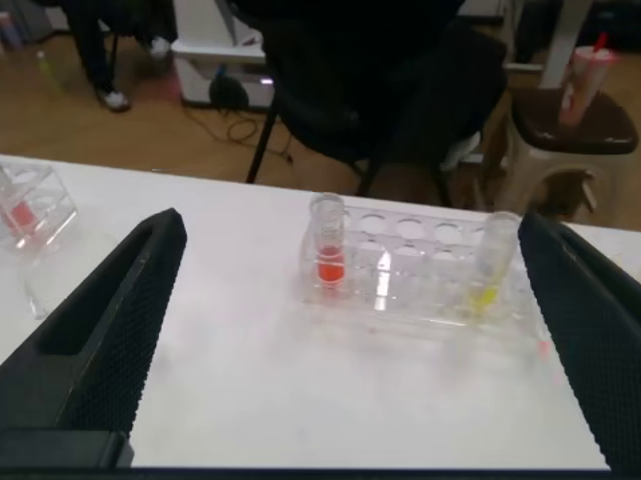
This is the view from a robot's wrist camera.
Does the spot at pixel (x=123, y=35) sit beyond the 200 inches mark from the camera?
A) No B) Yes
A
If you stretched a string from the spot at pixel (x=225, y=82) straight to the spot at pixel (x=450, y=412), how long would it be?
A) 45 inches B) 77 inches C) 26 inches
B
What's the range from the camera to the spot at pixel (x=218, y=254)?
A) 42 inches B) 88 inches C) 20 inches
C
Give the depth of the spot at pixel (x=74, y=84) relative to the camera.
A) 9 inches B) 96 inches C) 20 inches D) 44 inches
B
Can you tell me whether the spot at pixel (x=285, y=198) or the spot at pixel (x=246, y=387) is closer to the camera?
A) the spot at pixel (x=246, y=387) B) the spot at pixel (x=285, y=198)
A
What's the depth of the spot at pixel (x=225, y=82) in this frame?
A) 80 inches B) 556 inches C) 291 inches D) 153 inches
A
What is the Euclidean distance between the spot at pixel (x=218, y=254) and the spot at pixel (x=246, y=387)?
A) 7 inches B) 4 inches C) 2 inches
A
